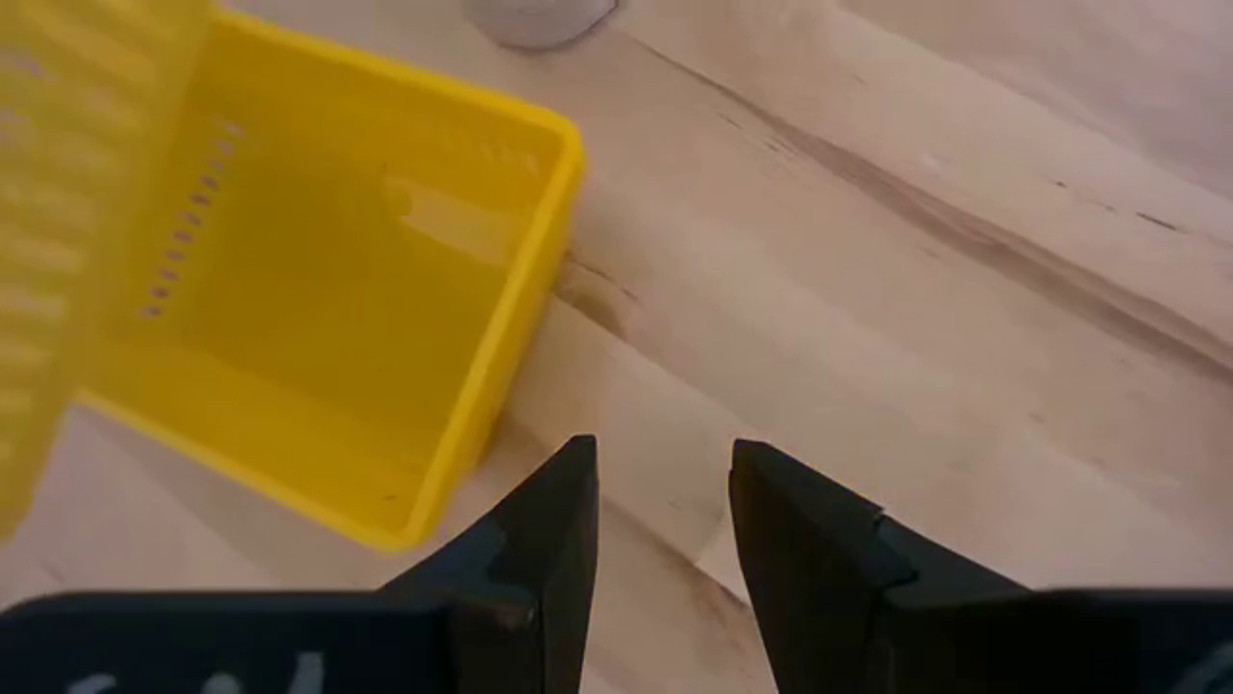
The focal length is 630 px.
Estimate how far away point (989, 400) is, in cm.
19.1
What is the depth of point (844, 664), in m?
0.066
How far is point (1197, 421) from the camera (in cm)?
18.2
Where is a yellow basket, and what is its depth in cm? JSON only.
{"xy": [332, 268], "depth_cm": 22.6}
